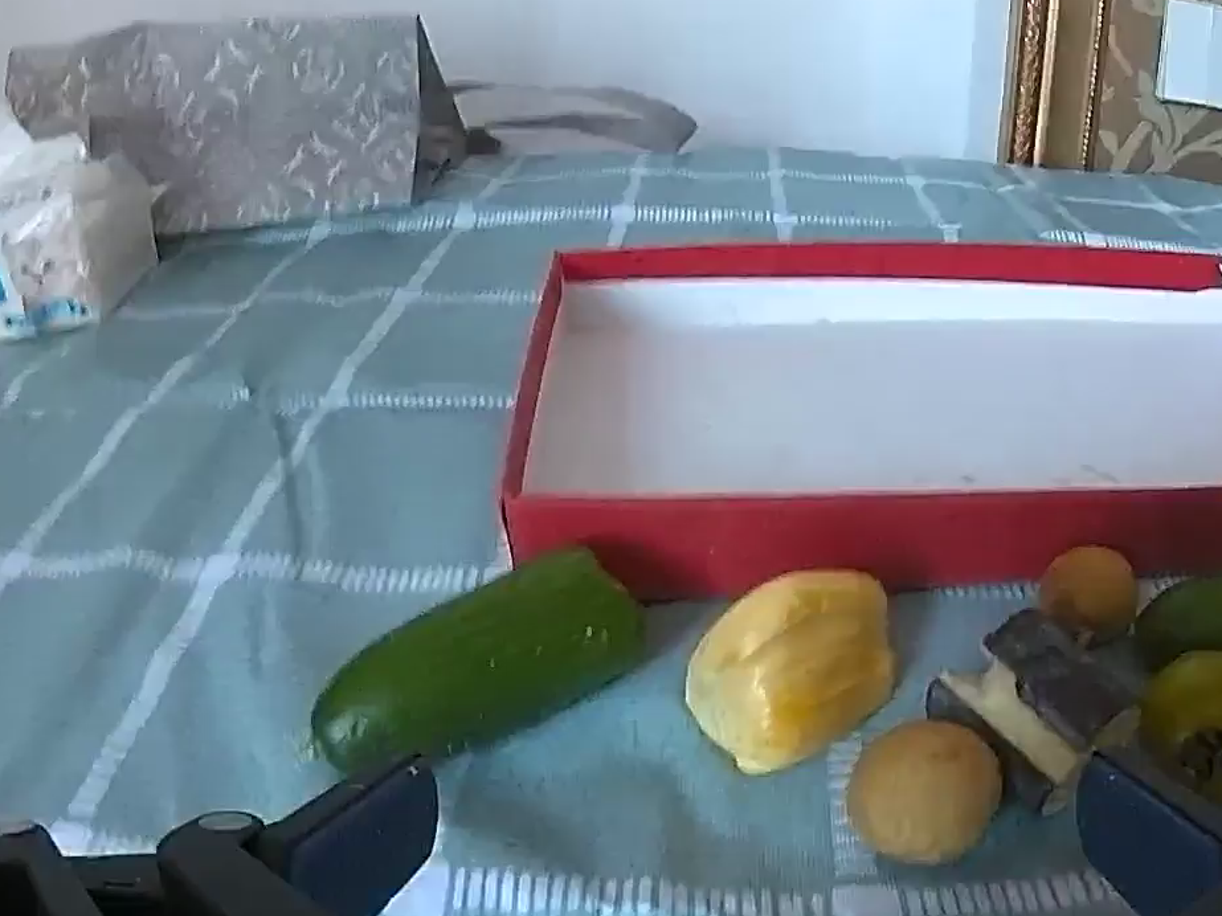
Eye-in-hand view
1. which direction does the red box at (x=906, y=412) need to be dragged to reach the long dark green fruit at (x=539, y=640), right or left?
Left.
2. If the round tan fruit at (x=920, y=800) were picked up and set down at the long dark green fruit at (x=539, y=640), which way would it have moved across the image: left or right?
Left.
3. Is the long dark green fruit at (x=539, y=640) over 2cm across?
Yes.
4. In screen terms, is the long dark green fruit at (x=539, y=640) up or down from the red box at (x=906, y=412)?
Down.
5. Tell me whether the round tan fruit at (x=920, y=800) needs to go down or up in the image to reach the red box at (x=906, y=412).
Up.
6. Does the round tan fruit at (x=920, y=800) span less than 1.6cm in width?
No.
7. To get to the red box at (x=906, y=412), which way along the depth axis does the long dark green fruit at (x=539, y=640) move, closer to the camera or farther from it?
Farther.
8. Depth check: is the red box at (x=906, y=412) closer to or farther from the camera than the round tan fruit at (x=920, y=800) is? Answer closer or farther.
Farther.
